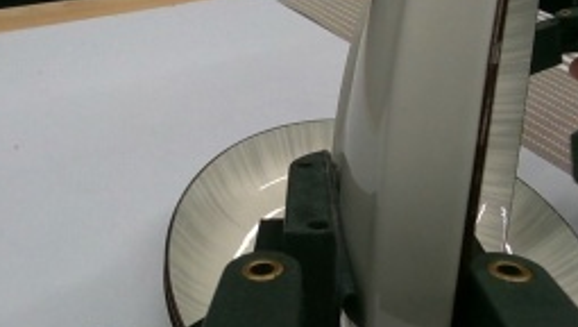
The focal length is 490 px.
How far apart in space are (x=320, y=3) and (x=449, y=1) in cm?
48.3

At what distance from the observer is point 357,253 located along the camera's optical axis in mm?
79

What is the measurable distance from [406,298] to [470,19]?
0.125 ft

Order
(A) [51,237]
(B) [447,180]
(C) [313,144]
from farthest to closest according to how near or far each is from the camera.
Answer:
(C) [313,144] > (A) [51,237] > (B) [447,180]

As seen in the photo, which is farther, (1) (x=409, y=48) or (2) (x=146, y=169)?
(2) (x=146, y=169)

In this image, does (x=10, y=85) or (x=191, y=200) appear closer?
(x=191, y=200)

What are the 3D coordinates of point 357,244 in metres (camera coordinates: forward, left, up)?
(0.079, -0.011, -0.013)

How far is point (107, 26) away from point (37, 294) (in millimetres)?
281

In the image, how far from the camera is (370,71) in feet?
0.25

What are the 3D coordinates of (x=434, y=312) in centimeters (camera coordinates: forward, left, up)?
(6.7, -2.0, -2.1)

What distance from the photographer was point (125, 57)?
15.25 inches

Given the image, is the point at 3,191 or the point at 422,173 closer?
the point at 422,173

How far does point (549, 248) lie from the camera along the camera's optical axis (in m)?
0.22

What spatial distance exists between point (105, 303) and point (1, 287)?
4.5 centimetres

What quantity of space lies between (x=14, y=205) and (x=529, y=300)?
0.835ft

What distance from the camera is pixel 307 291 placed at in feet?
0.26

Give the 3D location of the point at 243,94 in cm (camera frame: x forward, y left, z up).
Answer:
(36.3, 3.3, 5.1)

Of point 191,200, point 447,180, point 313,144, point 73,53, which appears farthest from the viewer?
point 73,53

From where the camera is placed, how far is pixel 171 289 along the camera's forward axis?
174 mm

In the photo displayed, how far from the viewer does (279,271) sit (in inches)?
2.87

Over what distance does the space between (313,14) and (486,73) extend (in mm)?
453

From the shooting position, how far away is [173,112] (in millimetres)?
334

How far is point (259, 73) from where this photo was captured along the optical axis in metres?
0.39
